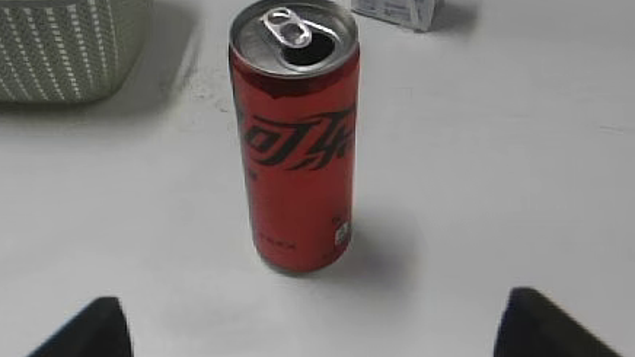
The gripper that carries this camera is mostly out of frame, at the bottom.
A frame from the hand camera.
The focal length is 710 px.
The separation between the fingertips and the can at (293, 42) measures 189 millimeters.
